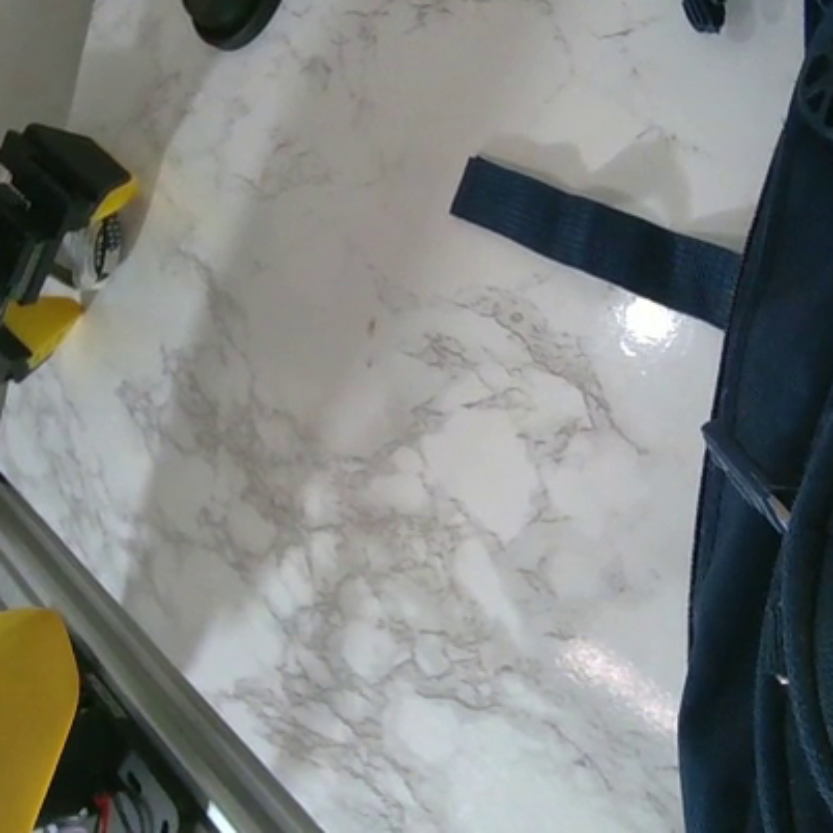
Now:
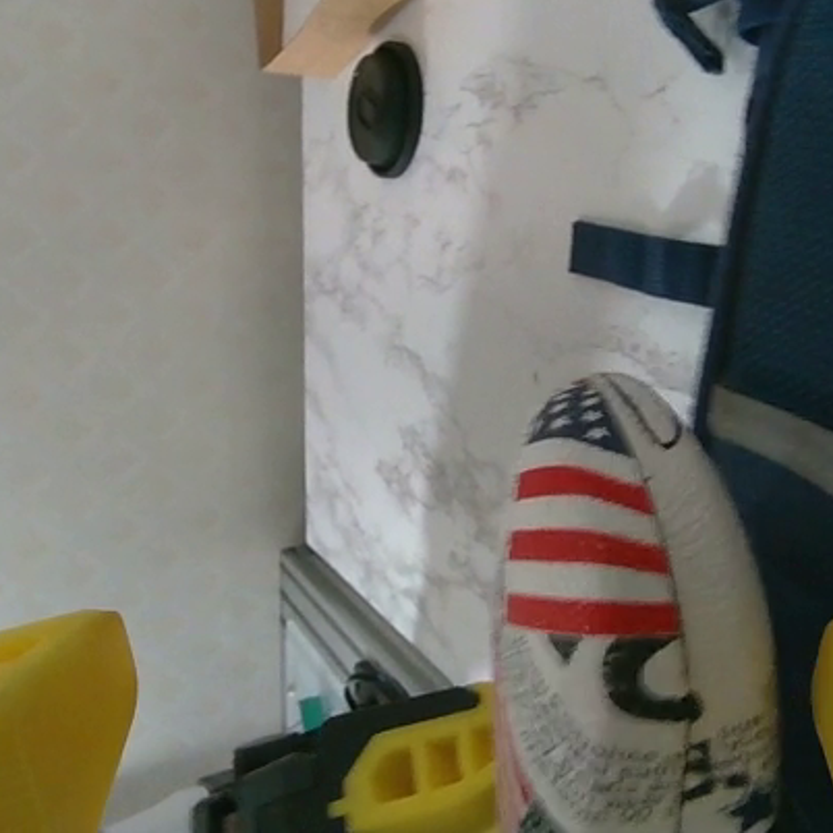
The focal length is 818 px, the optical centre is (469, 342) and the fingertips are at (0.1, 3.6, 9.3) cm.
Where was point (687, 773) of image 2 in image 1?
out of view
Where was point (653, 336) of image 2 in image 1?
[543, 310]
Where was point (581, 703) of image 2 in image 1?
out of view
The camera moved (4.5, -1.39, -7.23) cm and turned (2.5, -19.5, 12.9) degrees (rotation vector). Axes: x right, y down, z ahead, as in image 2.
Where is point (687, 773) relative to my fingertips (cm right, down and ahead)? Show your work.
Same point in image 1: out of view, so can't triangulate
Estimated depth ≈ 8.8 cm
Right of the camera = (x − centre x) × depth / focal length = (687 − 469) × 8.8 / 818 = 2.3 cm
Down from the camera = (y − centre y) × depth / focal length = (773 − 342) × 8.8 / 818 = 4.6 cm
From the fingertips = (right, down, depth) − fingertips = (2.3, 4.6, 8.8) − (0.1, 3.6, 9.3) = (2.2, 1.0, -0.5) cm
Between the fingers? maybe
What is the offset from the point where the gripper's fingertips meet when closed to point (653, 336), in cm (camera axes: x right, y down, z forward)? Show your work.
Same point in image 1: (543, 310)
Lens distortion: small
Corrected for the turn = (543, 310) rotated by (-2.5, 19.5, -12.9) degrees = (836, 294)
Parallax in x = 836 − 653 = 183 px
Pixels from centre = 836 − 469 = 367 px
Depth = (focal length × move right − pixels from centre × move ahead) / parallax = (818 × 4.5 − 367 × (-7.23)) / 183 = (3681 − (-2653.41)) / 183 = 6334.41 / 183 = 34.6 cm
Right of the camera = (x − centre x) × depth / focal length = (653 − 469) × 34.6 / 818 = 7.8 cm
Down from the camera = (y − centre y) × depth / focal length = (336 − 342) × 34.6 / 818 = -0.3 cm
From the fingertips = (right, down, depth) − fingertips = (7.8, -0.3, 34.6) − (0.1, 3.6, 9.3) = (7.7, -3.9, 25.3) cm
Between the fingers? no
